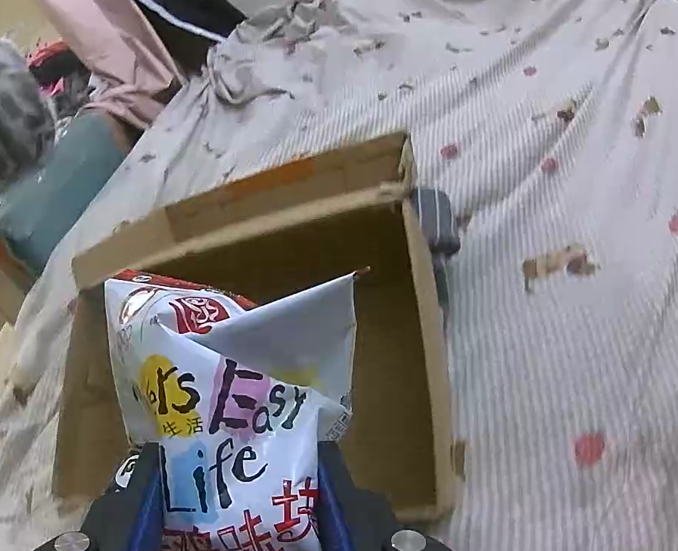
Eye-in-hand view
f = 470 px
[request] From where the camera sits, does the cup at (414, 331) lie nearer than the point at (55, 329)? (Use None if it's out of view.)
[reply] None
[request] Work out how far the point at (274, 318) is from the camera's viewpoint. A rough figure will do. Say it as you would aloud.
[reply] twelve centimetres
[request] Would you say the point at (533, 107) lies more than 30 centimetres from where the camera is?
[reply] yes
